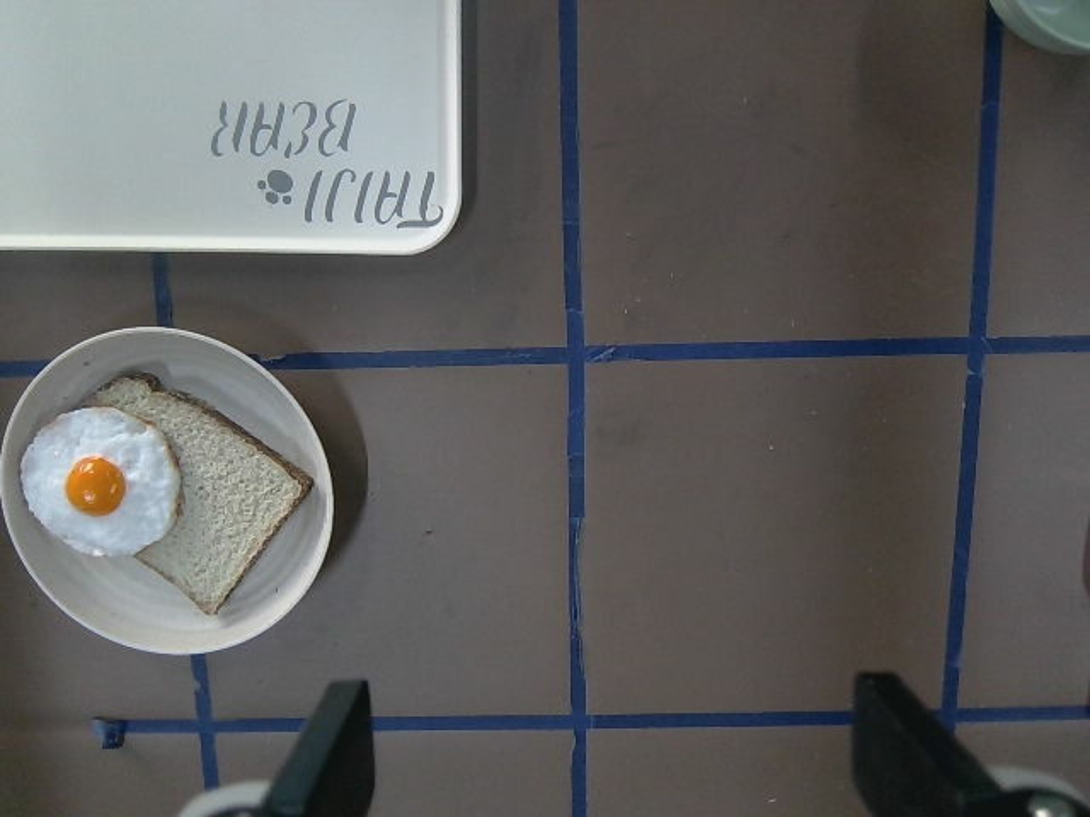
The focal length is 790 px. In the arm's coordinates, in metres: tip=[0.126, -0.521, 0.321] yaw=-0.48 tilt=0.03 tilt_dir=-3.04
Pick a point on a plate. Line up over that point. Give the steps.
Plate: at (104, 596)
Spot straight below the gripper: (583, 445)
Gap right in the image ≈ -0.298 m
Gap up in the image ≈ -0.089 m
Image right, in the arm's axes = (cos(yaw), sin(yaw)) = (cos(-0.48), sin(-0.48)) = (0.887, -0.462)
Image up, in the arm's axes = (-sin(yaw), cos(yaw)) = (0.462, 0.887)
Move = gap right × image right + gap up × image up = -0.298 × (0.887, -0.462) + (-0.089) × (0.462, 0.887) = (-0.305, 0.059) m
New position = tip + move = (0.126, -0.521) + (-0.305, 0.059) = (-0.179, -0.462) m
Length of the move = √((-0.305)² + 0.059²) = 0.311 m
Already lined up (within 0.02 m)? 0.311 ≥ 0.02, so no
